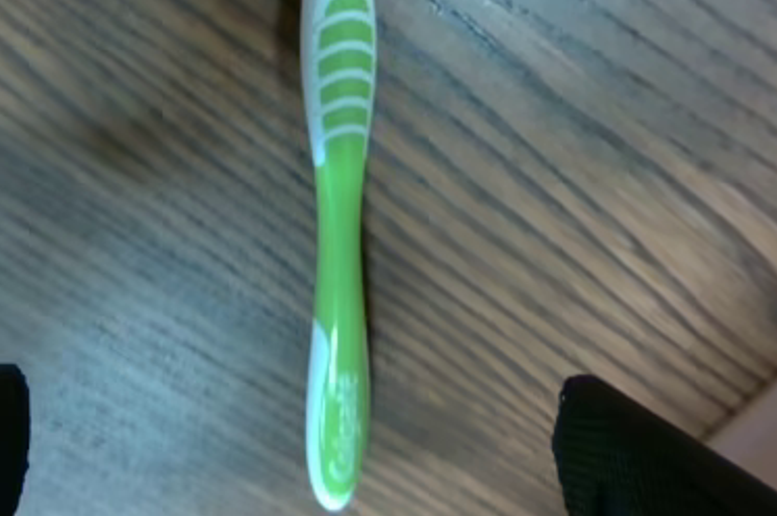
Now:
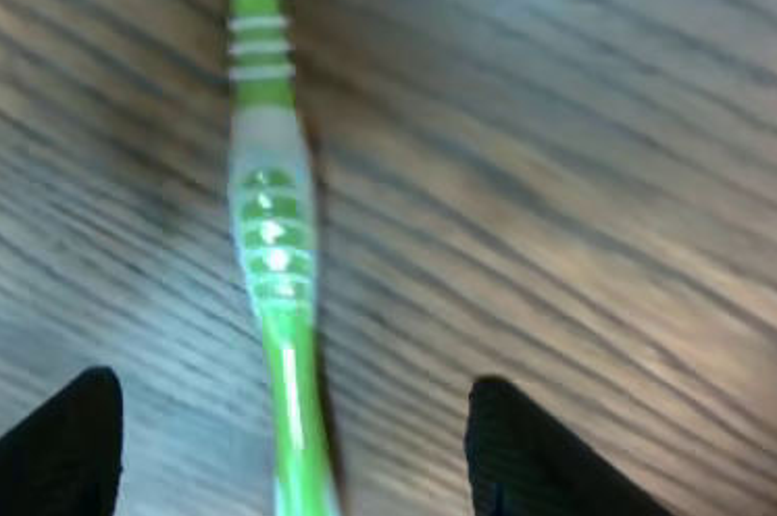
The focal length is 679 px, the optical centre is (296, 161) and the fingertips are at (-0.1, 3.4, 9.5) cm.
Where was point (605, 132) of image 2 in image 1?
[599, 21]
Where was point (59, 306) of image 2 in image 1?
[80, 148]
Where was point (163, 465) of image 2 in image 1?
[157, 325]
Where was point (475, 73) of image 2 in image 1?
out of view
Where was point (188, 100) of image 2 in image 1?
out of view
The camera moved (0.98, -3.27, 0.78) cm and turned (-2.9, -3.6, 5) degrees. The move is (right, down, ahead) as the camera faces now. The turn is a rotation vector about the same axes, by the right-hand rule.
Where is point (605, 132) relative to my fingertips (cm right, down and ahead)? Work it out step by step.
Same point in image 1: (599, 21)
Lens distortion: small
Without the rotation = (599, 21) rotated by (2.9, 3.6, -5) degrees = (640, -49)
Disparity in y = -49 − 132 = -181 px
Pixels from centre = -49 − 161 = -210 px
Depth = (focal length × move down − pixels from centre × move ahead) ÷ disparity = (679 × (-3.27) − (-210) × 0.78) ÷ (-181) = (-2220.33 − (-163.8)) ÷ (-181) = -2056.53 ÷ (-181) = 11.4 cm
Right of the camera = (x − centre x) × depth ÷ focal length = (605 − 296) × 11.4 ÷ 679 = 5.2 cm
Down from the camera = (y − centre y) × depth ÷ focal length = (132 − 161) × 11.4 ÷ 679 = -0.5 cm
Offset = (right, down, depth) − fingertips = (5.2, -0.5, 11.4) − (-0.1, 3.4, 9.5) = (5.3, -3.9, 1.9) cm
If I closed now, would that point be between the fingertips? no
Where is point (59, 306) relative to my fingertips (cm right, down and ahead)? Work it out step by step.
Same point in image 1: (80, 148)
Lens distortion: small
Without the rotation = (80, 148) rotated by (2.9, 3.6, -5) degrees = (124, 131)
Disparity in y = 131 − 306 = -175 px
Pixels from centre = 131 − 161 = -30 px
Depth = (focal length × move down − pixels from centre × move ahead) ÷ disparity = (679 × (-3.27) − (-30) × 0.78) ÷ (-175) = (-2220.33 − (-23.4)) ÷ (-175) = -2196.93 ÷ (-175) = 12.6 cm
Right of the camera = (x − centre x) × depth ÷ focal length = (59 − 296) × 12.6 ÷ 679 = -4.4 cm
Down from the camera = (y − centre y) × depth ÷ focal length = (306 − 161) × 12.6 ÷ 679 = 2.7 cm
Offset = (right, down, depth) − fingertips = (-4.4, 2.7, 12.6) − (-0.1, 3.4, 9.5) = (-4.3, -0.7, 3.1) cm
If I closed now, would that point be between the fingertips? no
